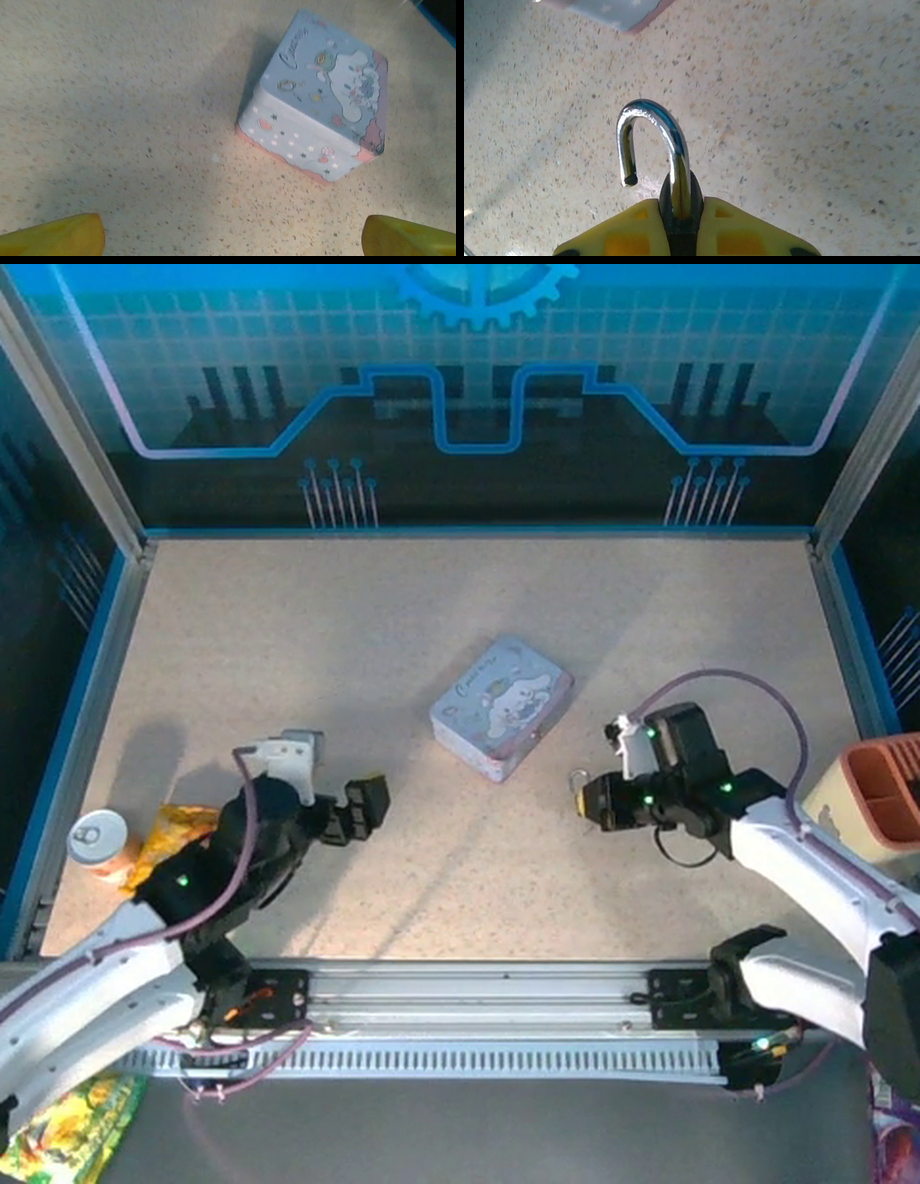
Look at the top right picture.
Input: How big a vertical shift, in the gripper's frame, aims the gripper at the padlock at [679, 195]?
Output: 1.6 centimetres up
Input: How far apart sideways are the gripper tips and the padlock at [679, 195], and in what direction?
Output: 0.1 centimetres to the left
